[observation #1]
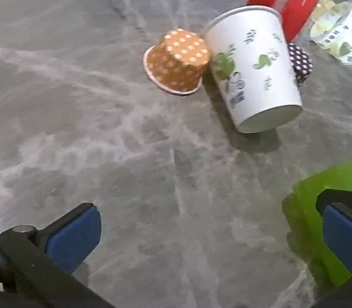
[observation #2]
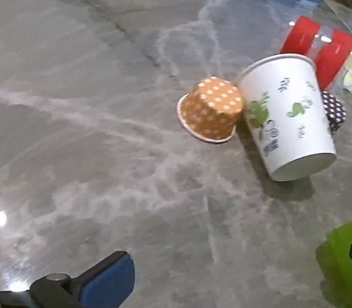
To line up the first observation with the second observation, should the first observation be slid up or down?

down

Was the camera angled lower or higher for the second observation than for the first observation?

higher

